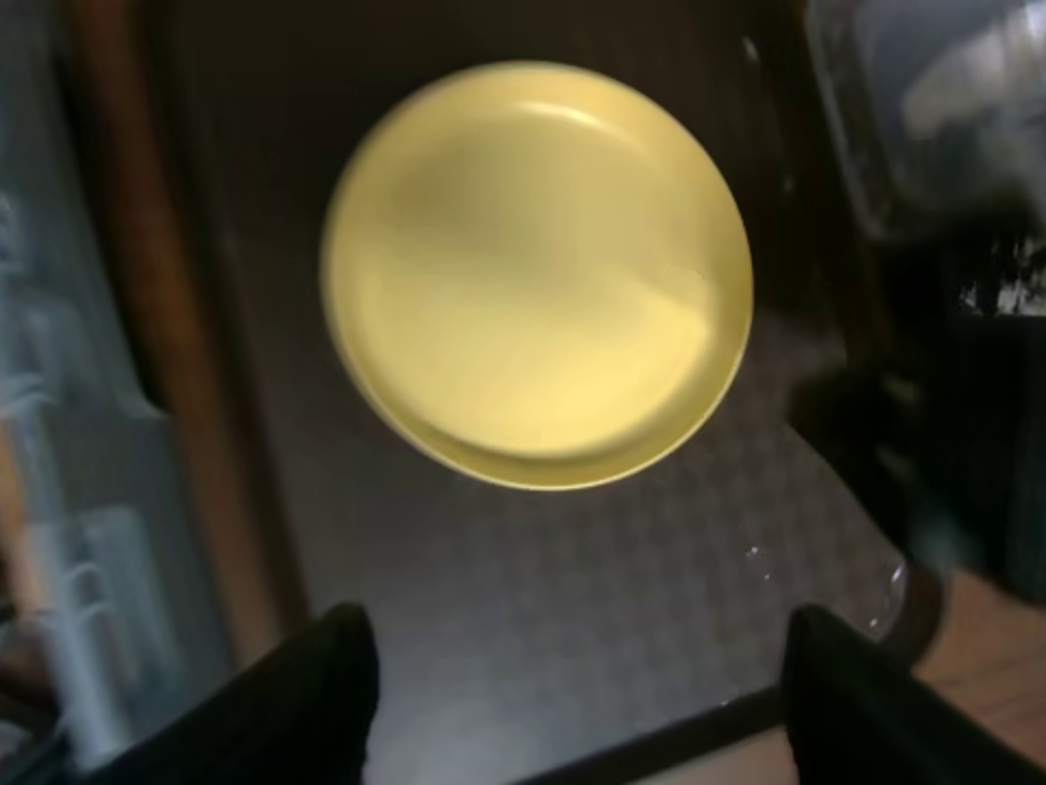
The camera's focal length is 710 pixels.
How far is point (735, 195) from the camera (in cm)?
34.6
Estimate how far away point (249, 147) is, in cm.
29.9
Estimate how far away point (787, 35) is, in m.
0.360
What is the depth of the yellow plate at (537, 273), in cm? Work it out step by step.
True size ≈ 19.4 cm
Edge pixels: (323, 276), (750, 276)
Size in pixels = 750 - 323 = 427 px
Depth = focal length × true size / size in pixels = 710 × 19.4 / 427 = 32.3 cm
